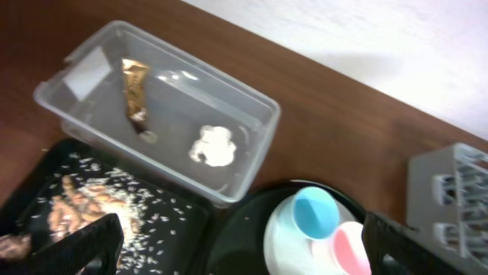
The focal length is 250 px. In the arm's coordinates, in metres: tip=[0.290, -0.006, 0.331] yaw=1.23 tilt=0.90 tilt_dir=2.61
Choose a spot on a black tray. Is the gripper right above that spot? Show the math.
Black tray: pixel (178, 260)
Spot straight below the gripper: (193, 243)
Gap right in the image ≈ -0.021 m
Gap up in the image ≈ -0.024 m
Image right, in the arm's axes = (cos(yaw), sin(yaw)) = (cos(1.23), sin(1.23)) = (0.334, 0.942)
Image up, in the arm's axes = (-sin(yaw), cos(yaw)) = (-0.942, 0.334)
Move = gap right × image right + gap up × image up = -0.021 × (0.334, 0.942) + (-0.024) × (-0.942, 0.334) = (0.016, -0.028) m
Goal = tip + move = (0.290, -0.006) + (0.016, -0.028) = (0.306, -0.034) m
Distance to move = √(0.016² + (-0.028)²) = 0.032 m
Lined up (within 0.02 m)? 0.032 ≥ 0.02, so no
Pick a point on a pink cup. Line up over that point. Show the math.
Pink cup: pixel (339, 252)
Spot straight below the gripper: (193, 243)
Gap right in the image ≈ 0.207 m
Gap up in the image ≈ -0.013 m
Image right, in the arm's axes = (cos(yaw), sin(yaw)) = (cos(1.23), sin(1.23)) = (0.334, 0.942)
Image up, in the arm's axes = (-sin(yaw), cos(yaw)) = (-0.942, 0.334)
Move = gap right × image right + gap up × image up = 0.207 × (0.334, 0.942) + (-0.013) × (-0.942, 0.334) = (0.081, 0.191) m
Goal = tip + move = (0.290, -0.006) + (0.081, 0.191) = (0.371, 0.185) m
Distance to move = √(0.081² + 0.191²) = 0.207 m
Lined up before moving (within 0.02 m)? 0.207 ≥ 0.02, so no
